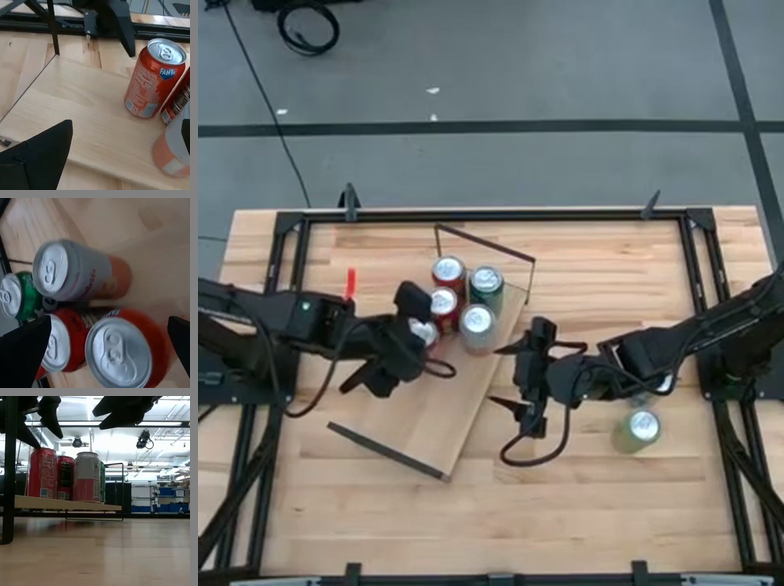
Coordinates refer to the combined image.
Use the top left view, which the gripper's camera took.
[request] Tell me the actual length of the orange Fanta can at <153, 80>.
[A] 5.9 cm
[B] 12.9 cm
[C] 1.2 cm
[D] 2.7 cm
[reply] B
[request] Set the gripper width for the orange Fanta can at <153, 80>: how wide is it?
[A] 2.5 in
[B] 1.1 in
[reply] A
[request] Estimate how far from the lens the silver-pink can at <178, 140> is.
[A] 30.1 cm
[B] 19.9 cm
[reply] B
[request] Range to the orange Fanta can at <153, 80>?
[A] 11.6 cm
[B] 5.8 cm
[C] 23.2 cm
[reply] C
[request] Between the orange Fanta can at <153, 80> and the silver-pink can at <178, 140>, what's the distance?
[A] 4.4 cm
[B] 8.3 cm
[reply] B
